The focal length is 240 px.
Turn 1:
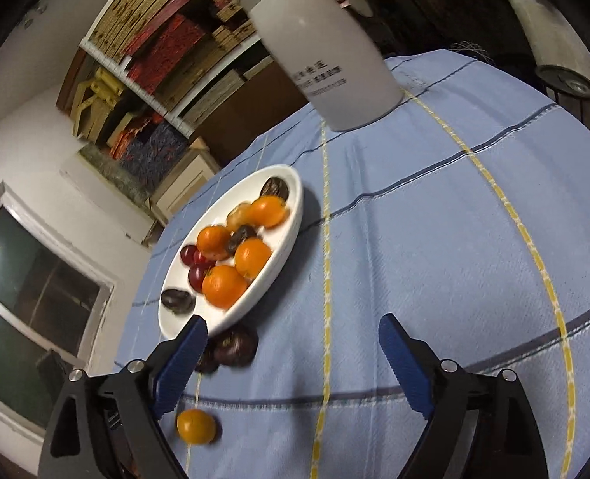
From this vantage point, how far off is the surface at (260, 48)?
Roughly 34 inches.
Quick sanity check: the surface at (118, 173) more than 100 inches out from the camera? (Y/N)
N.
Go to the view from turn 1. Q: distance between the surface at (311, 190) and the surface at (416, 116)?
Roughly 7 inches.
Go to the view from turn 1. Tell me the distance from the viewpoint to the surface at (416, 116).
Roughly 9 inches.
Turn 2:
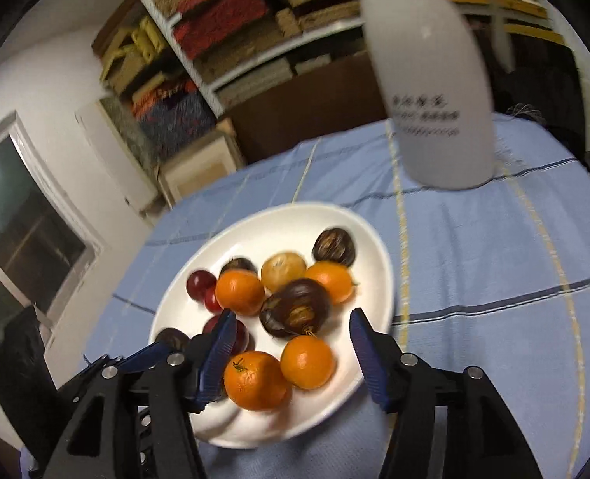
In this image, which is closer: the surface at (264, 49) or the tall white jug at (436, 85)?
The tall white jug at (436, 85).
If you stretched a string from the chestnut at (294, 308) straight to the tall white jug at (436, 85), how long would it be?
Roughly 9 inches.
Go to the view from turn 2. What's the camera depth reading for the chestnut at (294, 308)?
Roughly 6 inches.
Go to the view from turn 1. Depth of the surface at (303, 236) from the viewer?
Roughly 10 inches.
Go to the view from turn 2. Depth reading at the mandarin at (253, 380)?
Roughly 5 inches.
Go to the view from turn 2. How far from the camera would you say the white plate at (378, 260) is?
Roughly 7 inches.
